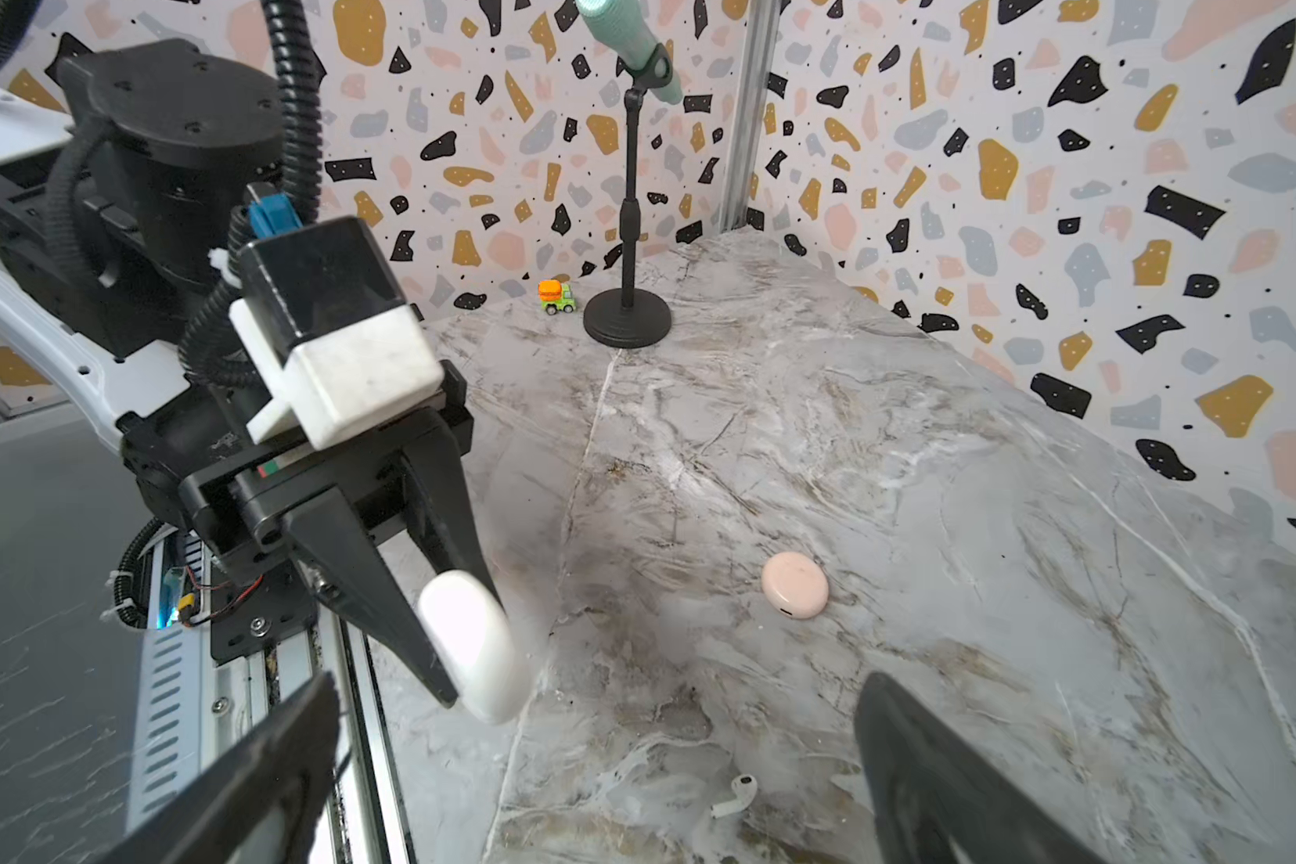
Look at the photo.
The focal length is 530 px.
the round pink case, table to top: 2.0 cm
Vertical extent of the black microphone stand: 27.5 cm
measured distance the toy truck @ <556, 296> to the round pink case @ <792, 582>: 43.9 cm
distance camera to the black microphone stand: 67.6 cm
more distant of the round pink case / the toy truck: the toy truck
